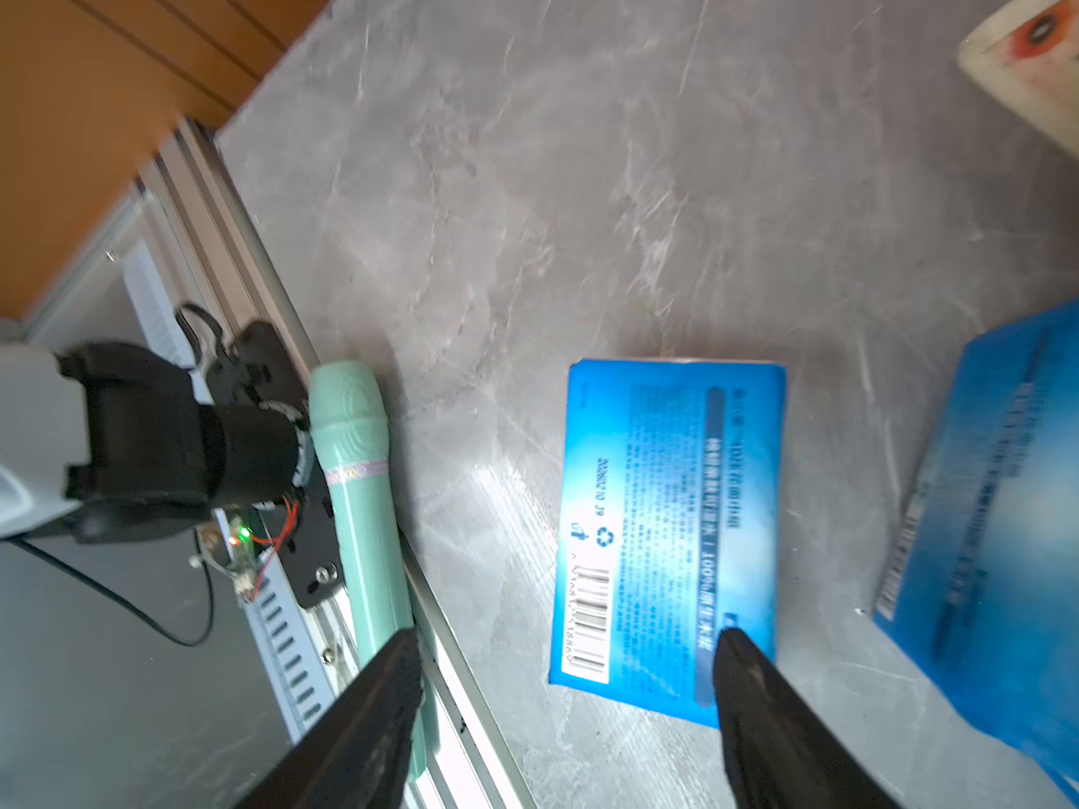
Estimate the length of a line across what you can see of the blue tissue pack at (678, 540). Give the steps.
True size ≈ 8.3 cm
Edge pixels: (559, 533), (777, 547)
Apparent size = √((777 - 559)² + (547 - 533)²) = 218 px
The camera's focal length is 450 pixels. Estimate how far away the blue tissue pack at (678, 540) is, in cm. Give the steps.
Distance from the camera = focal length · true size / apparent size = 450 · 8.3 / 218 = 17.1 cm
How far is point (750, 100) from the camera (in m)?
0.255
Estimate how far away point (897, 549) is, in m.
0.202
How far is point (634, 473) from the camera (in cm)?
18.3
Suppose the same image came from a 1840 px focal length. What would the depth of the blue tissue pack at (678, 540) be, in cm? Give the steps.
Distance from the camera = focal length · true size / apparent size = 1840 · 8.3 / 218 = 70.1 cm
